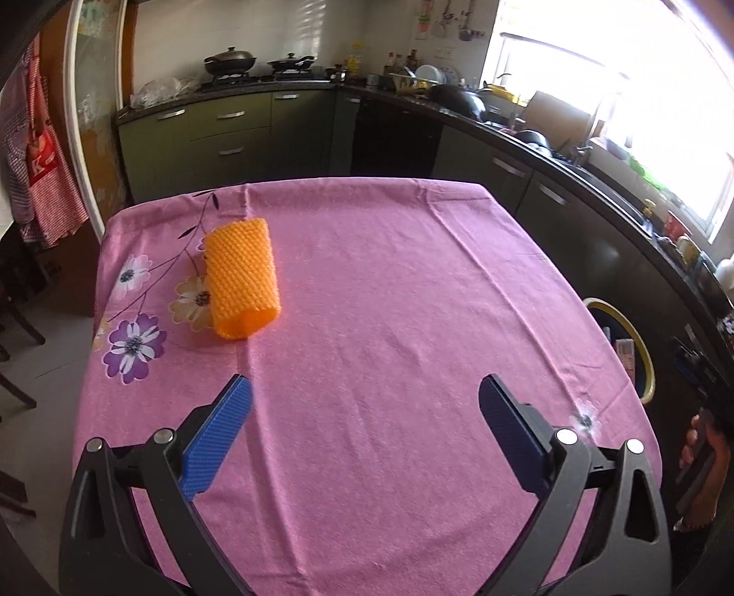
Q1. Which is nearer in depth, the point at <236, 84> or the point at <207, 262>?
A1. The point at <207, 262>

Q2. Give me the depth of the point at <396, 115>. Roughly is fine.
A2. 1069 millimetres

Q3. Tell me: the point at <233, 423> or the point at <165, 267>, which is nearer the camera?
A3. The point at <233, 423>

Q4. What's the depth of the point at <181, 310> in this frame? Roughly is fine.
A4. 224 millimetres

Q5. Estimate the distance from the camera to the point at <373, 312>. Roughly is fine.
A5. 257 millimetres

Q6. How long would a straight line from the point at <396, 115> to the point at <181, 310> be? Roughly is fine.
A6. 1235 millimetres

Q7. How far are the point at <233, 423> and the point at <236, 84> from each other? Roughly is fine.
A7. 1815 millimetres

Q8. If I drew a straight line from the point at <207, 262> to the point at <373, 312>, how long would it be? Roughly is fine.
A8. 169 millimetres

